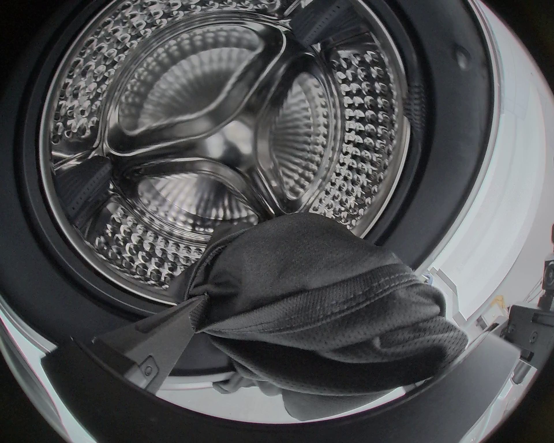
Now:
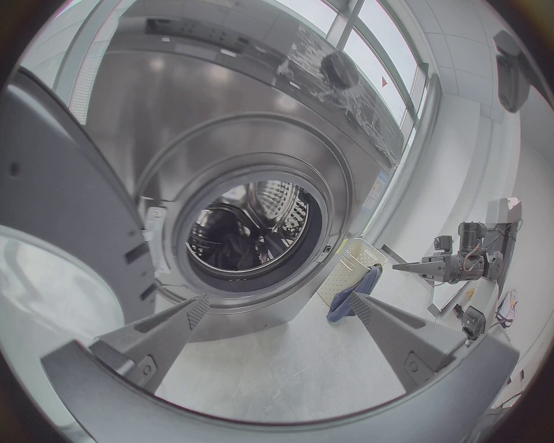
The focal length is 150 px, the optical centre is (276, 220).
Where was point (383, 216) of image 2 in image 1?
hidden
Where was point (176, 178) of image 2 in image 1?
out of view
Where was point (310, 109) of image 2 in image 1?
out of view
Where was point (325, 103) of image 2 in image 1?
out of view
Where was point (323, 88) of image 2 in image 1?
out of view
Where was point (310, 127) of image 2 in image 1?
out of view
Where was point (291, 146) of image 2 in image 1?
out of view
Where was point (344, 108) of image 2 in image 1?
out of view
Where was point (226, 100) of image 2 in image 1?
out of view
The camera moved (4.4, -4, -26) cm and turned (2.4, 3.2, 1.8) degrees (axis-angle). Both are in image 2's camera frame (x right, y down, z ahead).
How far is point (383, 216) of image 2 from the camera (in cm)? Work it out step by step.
Same point in image 1: hidden, so can't triangulate
Depth by eye ≈ 180.6 cm
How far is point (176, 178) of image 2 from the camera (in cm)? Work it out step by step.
Same point in image 1: out of view, so can't triangulate
Depth by eye ≈ 16.1 cm
